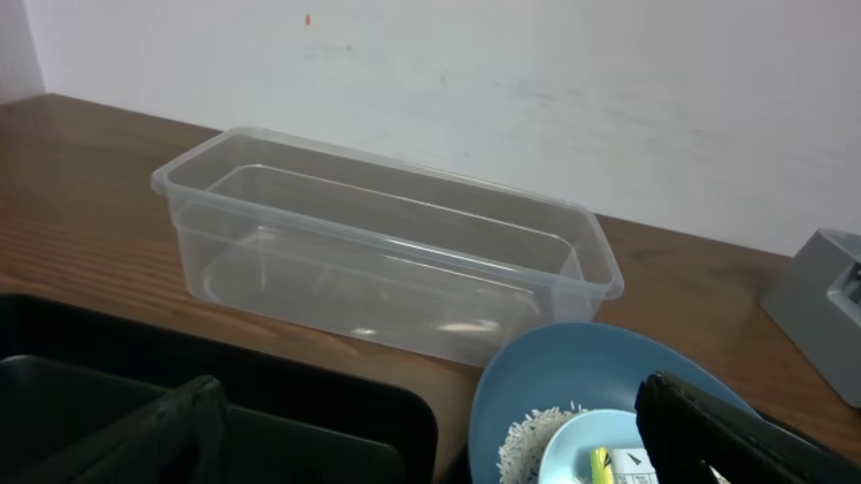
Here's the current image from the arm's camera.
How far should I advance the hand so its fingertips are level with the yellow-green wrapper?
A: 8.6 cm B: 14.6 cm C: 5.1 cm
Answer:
A
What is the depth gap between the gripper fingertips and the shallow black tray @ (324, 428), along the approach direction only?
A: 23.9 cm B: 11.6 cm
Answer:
B
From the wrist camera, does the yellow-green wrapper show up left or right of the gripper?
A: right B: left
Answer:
A
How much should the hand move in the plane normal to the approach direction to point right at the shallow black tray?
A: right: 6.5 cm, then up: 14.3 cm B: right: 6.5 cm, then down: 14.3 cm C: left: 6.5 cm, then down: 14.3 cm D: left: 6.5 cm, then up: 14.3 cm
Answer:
C
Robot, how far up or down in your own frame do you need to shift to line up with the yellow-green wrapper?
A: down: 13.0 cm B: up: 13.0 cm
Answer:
A
